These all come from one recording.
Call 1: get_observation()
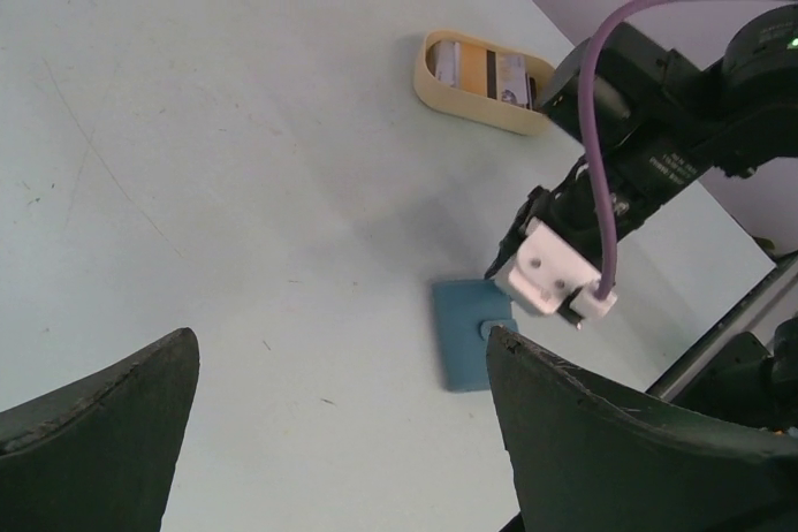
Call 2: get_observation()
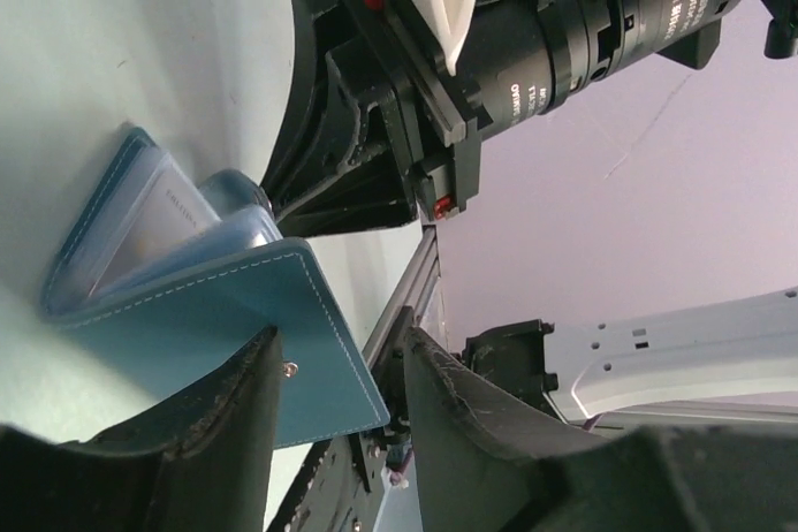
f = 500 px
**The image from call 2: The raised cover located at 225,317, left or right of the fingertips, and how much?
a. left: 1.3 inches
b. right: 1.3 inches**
a

